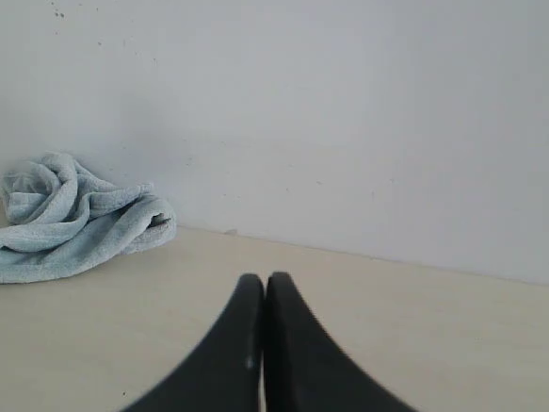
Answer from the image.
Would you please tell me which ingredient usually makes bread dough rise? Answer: Yeast
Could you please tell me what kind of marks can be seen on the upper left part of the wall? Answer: Small dark specks
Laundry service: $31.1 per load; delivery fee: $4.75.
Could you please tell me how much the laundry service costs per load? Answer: The laundry service costs $31.1 per load.
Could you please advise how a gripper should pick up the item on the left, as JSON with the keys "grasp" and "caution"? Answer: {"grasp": "pinch a raised fold and lift slowly", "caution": "it is soft and may unfold or drag as it is lifted"}
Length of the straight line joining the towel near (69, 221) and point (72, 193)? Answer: Roughly 3.9 cm
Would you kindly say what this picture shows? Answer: A crumpled pale blue-grey cloth, which looks like a towel, lies at the left of a beige surface against a plain pale wall, with dark gripper fingers at the bottom.
